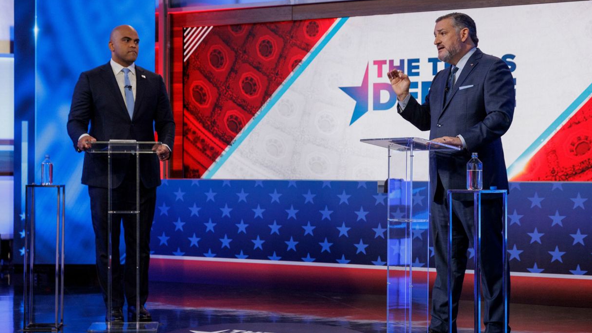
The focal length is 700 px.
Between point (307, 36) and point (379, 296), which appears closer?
point (379, 296)

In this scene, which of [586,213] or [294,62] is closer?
[586,213]

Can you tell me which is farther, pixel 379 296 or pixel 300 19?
pixel 300 19

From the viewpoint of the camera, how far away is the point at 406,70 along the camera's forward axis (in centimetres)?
614

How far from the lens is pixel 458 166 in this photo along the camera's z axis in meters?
3.11

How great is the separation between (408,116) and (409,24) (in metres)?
2.99

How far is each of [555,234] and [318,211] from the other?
1790mm

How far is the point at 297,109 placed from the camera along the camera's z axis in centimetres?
653

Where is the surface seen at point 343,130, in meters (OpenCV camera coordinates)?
(0.43, -0.33, 6.38)

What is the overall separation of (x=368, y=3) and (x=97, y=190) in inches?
130

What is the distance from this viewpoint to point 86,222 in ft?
19.1

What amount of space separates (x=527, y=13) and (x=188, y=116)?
3.28 metres

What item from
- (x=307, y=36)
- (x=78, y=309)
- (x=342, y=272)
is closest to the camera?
(x=78, y=309)

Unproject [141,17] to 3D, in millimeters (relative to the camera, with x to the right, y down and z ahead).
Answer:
(-1322, -1271, 5955)

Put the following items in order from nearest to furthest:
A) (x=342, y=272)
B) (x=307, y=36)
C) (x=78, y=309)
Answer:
(x=78, y=309)
(x=342, y=272)
(x=307, y=36)

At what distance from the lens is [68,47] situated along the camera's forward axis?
579cm

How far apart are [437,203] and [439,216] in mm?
61

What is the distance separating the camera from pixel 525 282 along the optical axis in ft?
16.4

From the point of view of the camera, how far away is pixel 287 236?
5.66 meters

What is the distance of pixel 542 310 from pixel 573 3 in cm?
256

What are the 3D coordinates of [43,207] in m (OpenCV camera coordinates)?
(-2.11, 0.34, 5.81)

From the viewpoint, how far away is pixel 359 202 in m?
5.47

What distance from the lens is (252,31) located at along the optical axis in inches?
262
